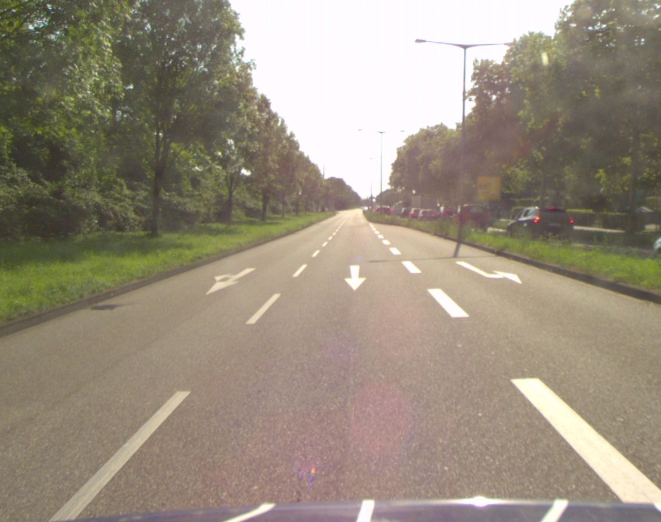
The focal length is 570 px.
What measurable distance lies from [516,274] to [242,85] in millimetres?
15210

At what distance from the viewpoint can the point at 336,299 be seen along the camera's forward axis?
431 inches

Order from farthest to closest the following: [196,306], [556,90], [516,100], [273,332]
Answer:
[516,100]
[556,90]
[196,306]
[273,332]

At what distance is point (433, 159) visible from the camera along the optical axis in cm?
7050

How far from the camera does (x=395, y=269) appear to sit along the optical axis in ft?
50.9

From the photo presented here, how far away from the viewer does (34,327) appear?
8576mm

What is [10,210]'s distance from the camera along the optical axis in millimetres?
20687

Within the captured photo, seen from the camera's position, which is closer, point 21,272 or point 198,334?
point 198,334

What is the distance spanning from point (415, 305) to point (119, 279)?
6.64m

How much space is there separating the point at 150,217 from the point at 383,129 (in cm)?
3812

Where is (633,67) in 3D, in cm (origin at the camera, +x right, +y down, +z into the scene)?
(1373, -869, 2407)

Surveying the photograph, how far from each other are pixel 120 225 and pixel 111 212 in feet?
2.60

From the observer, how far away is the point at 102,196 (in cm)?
2968

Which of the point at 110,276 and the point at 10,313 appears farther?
the point at 110,276

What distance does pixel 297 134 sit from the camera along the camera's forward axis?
54.1 m

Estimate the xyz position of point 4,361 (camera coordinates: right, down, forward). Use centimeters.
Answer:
(-381, 116, 713)

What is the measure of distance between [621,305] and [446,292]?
325 cm

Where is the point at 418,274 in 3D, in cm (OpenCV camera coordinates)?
(226, 32, 1417)

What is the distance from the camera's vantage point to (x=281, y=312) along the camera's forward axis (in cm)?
954

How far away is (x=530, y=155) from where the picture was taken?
44199mm

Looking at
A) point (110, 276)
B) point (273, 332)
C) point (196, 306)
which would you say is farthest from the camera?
point (110, 276)

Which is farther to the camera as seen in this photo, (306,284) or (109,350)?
(306,284)

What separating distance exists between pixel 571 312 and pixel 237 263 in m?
12.3
